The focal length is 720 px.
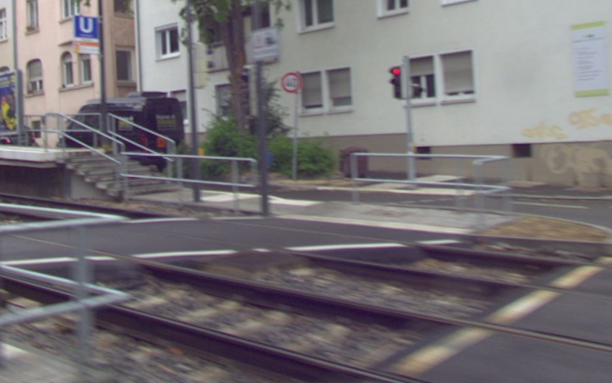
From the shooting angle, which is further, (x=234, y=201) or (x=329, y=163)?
(x=329, y=163)

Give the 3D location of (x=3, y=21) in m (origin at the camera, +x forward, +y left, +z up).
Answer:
(39.23, 17.56, 9.50)

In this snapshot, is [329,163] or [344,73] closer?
[329,163]

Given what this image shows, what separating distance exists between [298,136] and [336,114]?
165 cm

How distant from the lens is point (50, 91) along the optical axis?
118 feet

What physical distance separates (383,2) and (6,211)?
44.2 ft

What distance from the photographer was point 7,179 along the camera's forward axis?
18283 mm

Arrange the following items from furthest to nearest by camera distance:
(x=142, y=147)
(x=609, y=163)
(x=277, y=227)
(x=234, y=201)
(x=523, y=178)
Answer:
(x=142, y=147) > (x=523, y=178) > (x=609, y=163) > (x=234, y=201) > (x=277, y=227)

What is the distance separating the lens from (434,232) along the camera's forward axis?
10.7 meters

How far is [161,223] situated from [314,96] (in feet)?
44.0

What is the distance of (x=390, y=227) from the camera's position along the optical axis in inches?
439

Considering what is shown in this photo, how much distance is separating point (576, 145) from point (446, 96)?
3957 millimetres

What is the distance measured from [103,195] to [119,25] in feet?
67.0

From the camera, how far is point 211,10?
22.8 meters

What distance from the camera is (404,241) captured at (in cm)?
984

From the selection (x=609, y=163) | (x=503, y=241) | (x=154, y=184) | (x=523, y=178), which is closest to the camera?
(x=503, y=241)

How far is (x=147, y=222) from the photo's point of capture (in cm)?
1253

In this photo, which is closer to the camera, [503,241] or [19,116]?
[503,241]

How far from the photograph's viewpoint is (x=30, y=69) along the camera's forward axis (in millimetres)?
37449

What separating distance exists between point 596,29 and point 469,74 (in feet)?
11.8

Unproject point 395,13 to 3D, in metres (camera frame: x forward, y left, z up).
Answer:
(22.67, -2.79, 5.45)

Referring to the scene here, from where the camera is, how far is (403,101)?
18.7 metres

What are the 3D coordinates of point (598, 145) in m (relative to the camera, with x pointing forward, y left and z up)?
(19.12, -7.26, 1.17)
